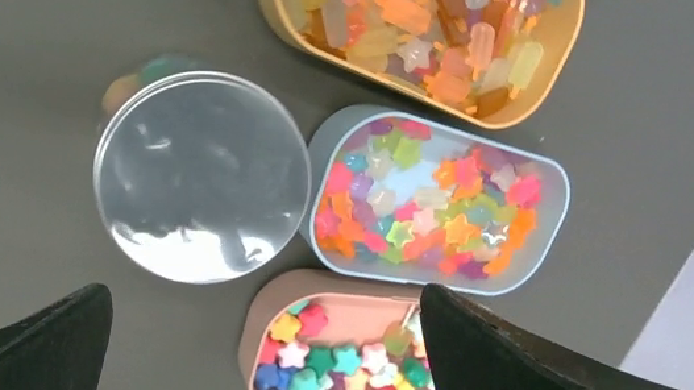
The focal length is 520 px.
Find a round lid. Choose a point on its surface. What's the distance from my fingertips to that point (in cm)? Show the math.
Where the fingertips would meet: at (264, 298), depth ≈ 14.9 cm
Round lid: at (203, 164), depth ≈ 19.8 cm
Ahead = object depth - fingertip depth = 19.8 - 14.9 = 4.9 cm
Right of the fingertips ≈ -2.5 cm
Down from the fingertips ≈ -4.5 cm
Straight-line distance = √(ahead² + right² + down²) = √(4.9² + (-2.5)² + (-4.5)²) = 7.1 cm
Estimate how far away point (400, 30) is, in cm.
29.6
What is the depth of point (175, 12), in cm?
27.1
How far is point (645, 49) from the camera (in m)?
0.377
